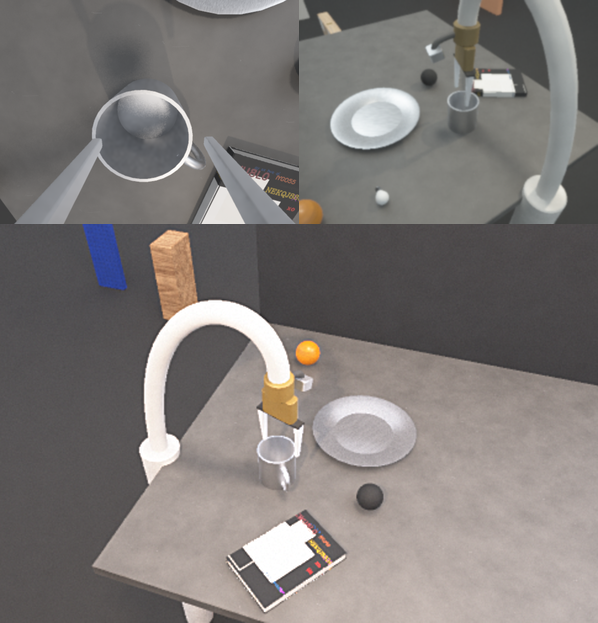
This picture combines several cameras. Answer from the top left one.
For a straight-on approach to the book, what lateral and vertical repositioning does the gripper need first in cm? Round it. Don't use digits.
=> Sixteen centimetres right; ten centimetres down
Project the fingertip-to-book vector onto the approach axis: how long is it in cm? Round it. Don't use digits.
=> Seven centimetres
